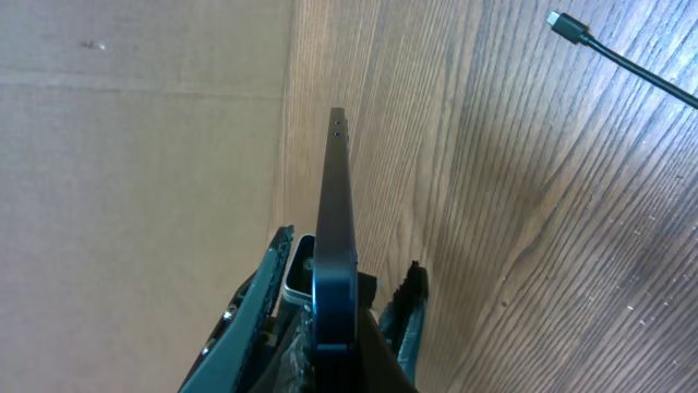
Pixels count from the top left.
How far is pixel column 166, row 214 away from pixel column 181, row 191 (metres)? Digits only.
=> 0.037
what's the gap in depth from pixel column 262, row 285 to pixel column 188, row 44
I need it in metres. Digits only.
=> 0.275
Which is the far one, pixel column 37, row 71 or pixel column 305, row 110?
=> pixel column 305, row 110
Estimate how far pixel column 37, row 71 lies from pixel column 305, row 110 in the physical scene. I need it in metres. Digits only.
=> 0.281
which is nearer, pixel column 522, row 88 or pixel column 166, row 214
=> pixel column 522, row 88
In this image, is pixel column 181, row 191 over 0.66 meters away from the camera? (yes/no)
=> no
